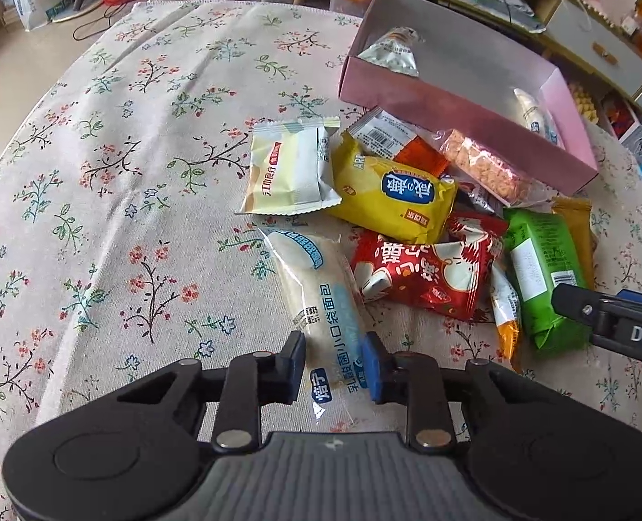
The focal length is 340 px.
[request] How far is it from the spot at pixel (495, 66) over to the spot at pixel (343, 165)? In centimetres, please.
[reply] The Euclidean distance from the spot at pixel (495, 66) to the spot at pixel (343, 165) measures 30.8 cm.
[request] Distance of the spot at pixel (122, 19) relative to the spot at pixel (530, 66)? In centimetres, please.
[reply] The distance from the spot at pixel (530, 66) to the spot at pixel (122, 19) is 53.8 cm.
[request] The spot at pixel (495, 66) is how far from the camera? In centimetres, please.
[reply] From where the picture was taken, the spot at pixel (495, 66) is about 33.8 cm away.
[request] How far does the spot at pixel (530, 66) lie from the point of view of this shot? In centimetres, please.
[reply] The depth at the spot at pixel (530, 66) is 32.2 cm.
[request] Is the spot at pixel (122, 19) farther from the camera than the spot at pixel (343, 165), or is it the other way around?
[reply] Between the spot at pixel (122, 19) and the spot at pixel (343, 165), the greater distance from the camera belongs to the spot at pixel (122, 19).
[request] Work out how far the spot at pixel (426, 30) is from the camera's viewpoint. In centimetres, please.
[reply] The photo places the spot at pixel (426, 30) at a depth of 32.9 cm.
